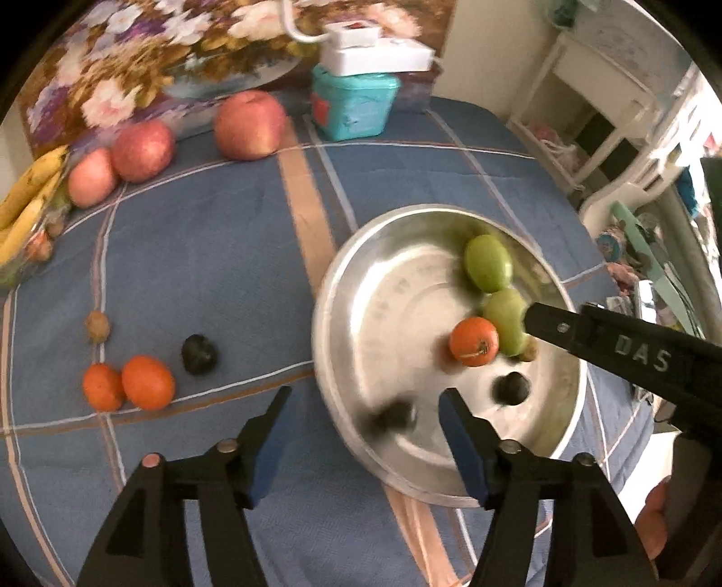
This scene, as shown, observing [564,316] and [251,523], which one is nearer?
[564,316]

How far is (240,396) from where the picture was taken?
0.547ft

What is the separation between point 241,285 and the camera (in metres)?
0.190

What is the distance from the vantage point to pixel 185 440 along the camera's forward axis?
0.147 meters

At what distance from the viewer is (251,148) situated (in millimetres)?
216

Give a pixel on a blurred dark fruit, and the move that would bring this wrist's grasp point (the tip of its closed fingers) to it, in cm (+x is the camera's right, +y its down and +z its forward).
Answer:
(391, 418), offset (1.8, 3.4, 4.8)

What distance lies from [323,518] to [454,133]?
0.468m

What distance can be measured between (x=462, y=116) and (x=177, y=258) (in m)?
0.471

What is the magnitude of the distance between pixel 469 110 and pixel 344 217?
1.331 feet

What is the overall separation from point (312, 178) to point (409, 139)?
15.4 centimetres

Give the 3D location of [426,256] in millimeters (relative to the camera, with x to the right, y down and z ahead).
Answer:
(53, -51, 231)

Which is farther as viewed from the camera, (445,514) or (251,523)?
(445,514)

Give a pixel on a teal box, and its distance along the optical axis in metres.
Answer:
[354,106], 0.230 metres

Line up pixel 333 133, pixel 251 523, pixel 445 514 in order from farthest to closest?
pixel 333 133
pixel 445 514
pixel 251 523

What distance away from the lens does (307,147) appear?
0.255m

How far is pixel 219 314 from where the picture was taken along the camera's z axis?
181 mm

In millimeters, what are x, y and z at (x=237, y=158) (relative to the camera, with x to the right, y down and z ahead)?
(-128, -159, 226)

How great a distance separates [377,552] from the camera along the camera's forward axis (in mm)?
143

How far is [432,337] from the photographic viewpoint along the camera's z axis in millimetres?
208

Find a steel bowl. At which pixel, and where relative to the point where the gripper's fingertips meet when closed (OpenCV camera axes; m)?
[343,271], offset (-0.013, -0.064, 0.050)

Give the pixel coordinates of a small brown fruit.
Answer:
[97,326]
